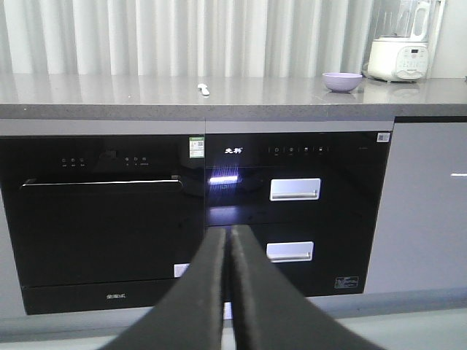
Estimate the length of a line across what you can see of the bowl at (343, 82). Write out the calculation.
Actual size ≈ 11.6 cm
Endpoints: (324, 82), (359, 82)
Size in the image = 359 − 324 = 35 px
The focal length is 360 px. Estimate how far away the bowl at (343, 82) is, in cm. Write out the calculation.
Distance from the camera = focal length × actual size ÷ size in the image = 360 × 11.6 ÷ 35 = 119.3 cm
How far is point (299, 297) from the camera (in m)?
0.075
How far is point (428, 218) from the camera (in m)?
1.241
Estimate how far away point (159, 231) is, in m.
1.156
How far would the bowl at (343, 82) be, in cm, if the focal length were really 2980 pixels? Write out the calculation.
Distance from the camera = focal length × actual size ÷ size in the image = 2980 × 11.6 ÷ 35 = 987.7 cm
